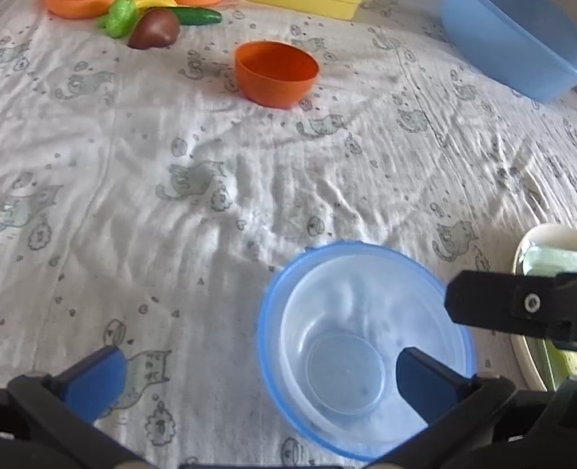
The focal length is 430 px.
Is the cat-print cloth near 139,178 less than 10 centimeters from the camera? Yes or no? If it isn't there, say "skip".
no
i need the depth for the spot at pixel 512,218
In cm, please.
32.2 centimeters
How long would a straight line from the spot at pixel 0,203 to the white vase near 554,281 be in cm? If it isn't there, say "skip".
skip
